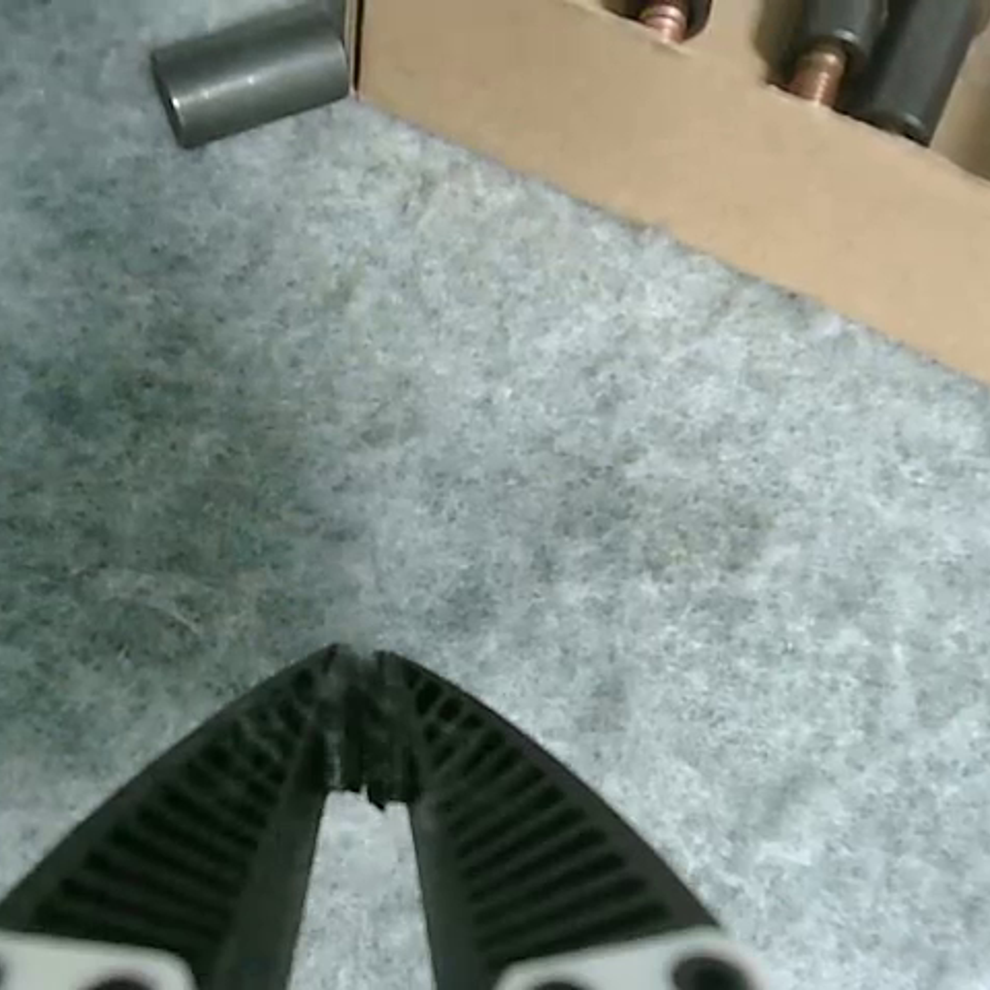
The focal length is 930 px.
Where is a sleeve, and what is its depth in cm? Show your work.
Location: (252, 69)
Endpoints: (162, 102), (345, 43)
Apparent span = √((345 − 162)² + (102 − 43)²) = 192 px
True span ≈ 3.6 cm
Depth = focal length × true span / apparent span = 930 × 3.6 / 192 = 17.4 cm
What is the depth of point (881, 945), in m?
0.164
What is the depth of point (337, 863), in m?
0.156
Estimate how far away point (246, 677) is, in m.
0.158
